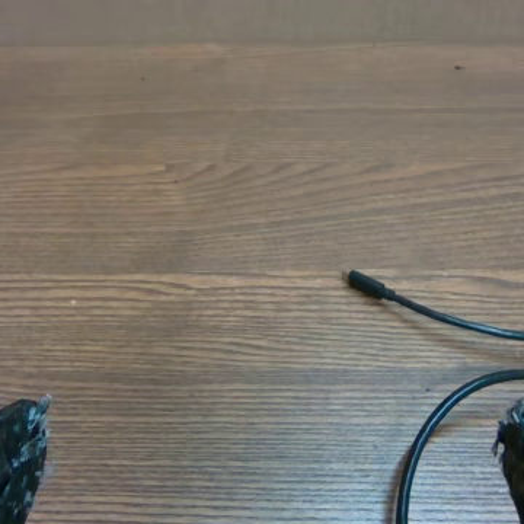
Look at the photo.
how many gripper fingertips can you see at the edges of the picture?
there are two, one at the lower left and one at the lower right.

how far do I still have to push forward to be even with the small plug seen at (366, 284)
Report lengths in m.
0.184 m

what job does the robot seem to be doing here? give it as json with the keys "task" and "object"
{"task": "probably picking up or handling a cable", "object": "black cable"}

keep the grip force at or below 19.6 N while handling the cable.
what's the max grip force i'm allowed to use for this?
the grip force should stay at or below 19.6 N.

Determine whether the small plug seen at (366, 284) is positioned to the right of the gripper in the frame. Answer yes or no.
Yes

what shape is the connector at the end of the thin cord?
a small, narrow cylinder

